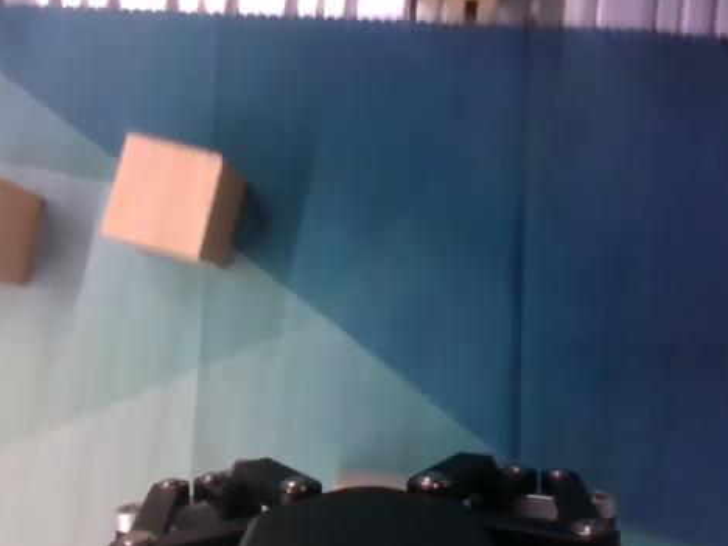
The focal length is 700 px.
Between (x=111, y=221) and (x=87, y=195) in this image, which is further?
(x=87, y=195)

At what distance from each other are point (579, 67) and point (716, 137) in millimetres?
101

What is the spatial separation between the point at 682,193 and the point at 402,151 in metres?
0.18

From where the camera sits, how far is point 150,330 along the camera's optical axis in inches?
18.05

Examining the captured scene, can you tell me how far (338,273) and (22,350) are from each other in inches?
8.24

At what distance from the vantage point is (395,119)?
0.47m

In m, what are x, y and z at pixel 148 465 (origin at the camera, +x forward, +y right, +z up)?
(0.450, -0.136, -0.122)

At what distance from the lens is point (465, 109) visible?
18.37 inches

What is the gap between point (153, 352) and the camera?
457mm

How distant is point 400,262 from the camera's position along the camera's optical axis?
45.8 centimetres

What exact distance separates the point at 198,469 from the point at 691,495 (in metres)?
0.31

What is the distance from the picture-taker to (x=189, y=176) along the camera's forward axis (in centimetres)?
40.7

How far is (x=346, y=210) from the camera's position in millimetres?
462

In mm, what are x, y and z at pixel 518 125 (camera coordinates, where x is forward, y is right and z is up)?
(465, 103, 98)

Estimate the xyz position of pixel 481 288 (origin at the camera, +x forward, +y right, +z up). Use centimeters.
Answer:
(45.5, 7.6, -1.0)

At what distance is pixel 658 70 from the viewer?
466 millimetres

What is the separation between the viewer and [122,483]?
45.0 cm

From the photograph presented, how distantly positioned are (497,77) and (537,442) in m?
0.24

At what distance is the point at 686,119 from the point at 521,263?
0.15m

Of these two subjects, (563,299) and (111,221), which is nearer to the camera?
(111,221)

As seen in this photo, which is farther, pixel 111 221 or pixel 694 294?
pixel 694 294
